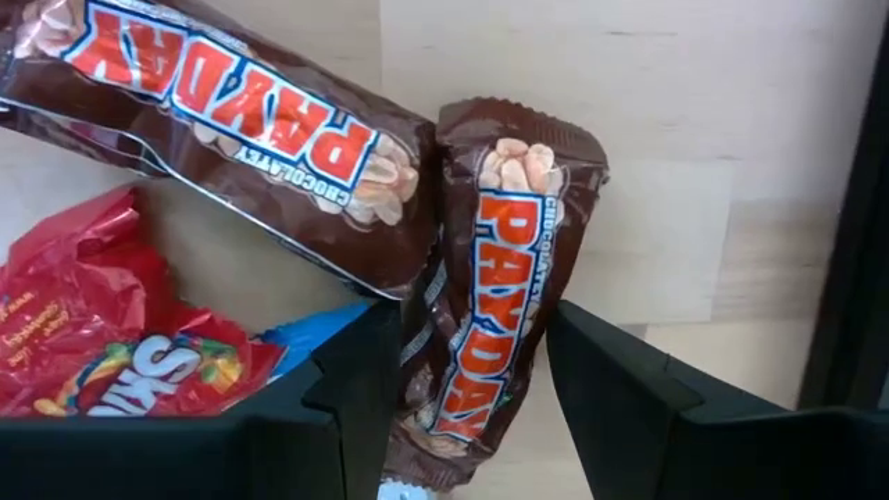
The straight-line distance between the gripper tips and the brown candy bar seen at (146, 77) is 8.8 centimetres.
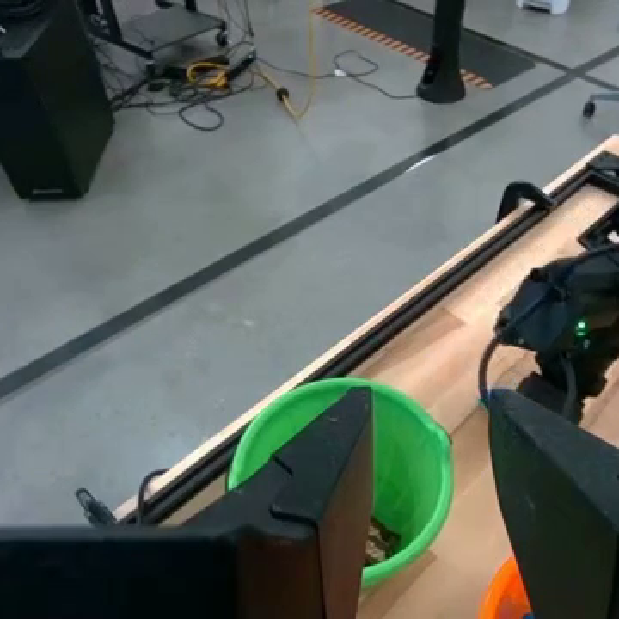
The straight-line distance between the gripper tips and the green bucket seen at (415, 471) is 37.9 centimetres.
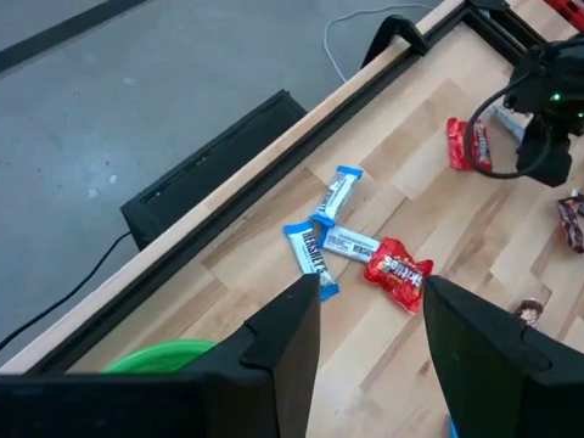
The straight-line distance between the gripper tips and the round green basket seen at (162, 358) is 23.4 centimetres.
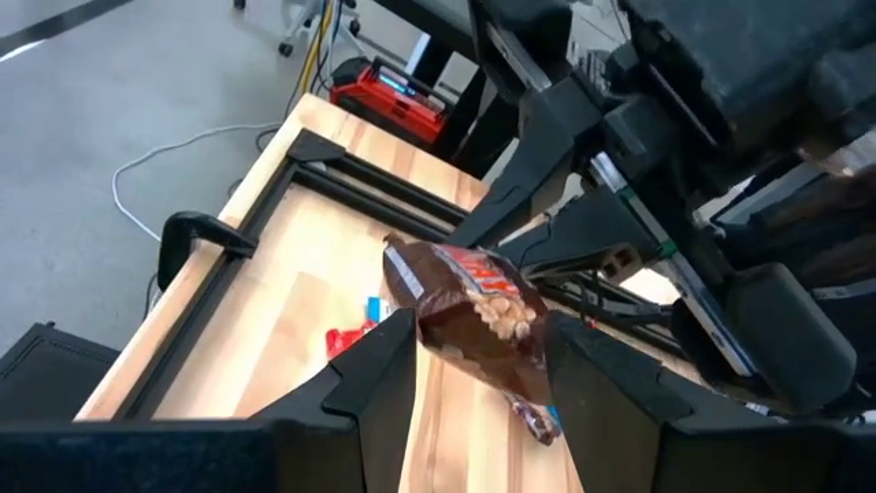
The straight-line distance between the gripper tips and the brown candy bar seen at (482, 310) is 0.5 centimetres.
